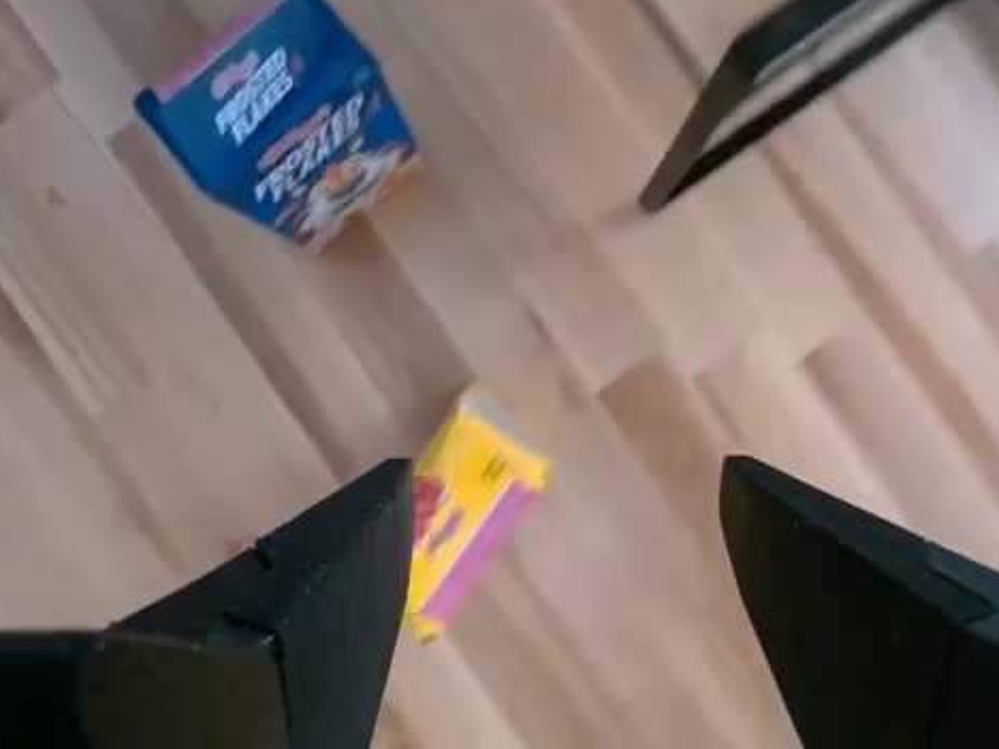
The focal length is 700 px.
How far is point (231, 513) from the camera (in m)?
0.354
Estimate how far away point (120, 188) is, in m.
0.353
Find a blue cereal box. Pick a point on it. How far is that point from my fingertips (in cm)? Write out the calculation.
Where the fingertips would meet: at (577, 485), depth: about 10.9 cm
Blue cereal box: at (276, 118), depth: about 22.7 cm
Ahead = object depth - fingertip depth = 22.7 - 10.9 = 11.8 cm
Right of the fingertips: about -8.8 cm
Down from the fingertips: about -10.0 cm
Distance = sqrt(ahead^2 + right^2 + down^2) = sqrt(11.8^2 + (-8.8)^2 + (-10.0)^2) = 17.8 cm
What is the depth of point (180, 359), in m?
0.353
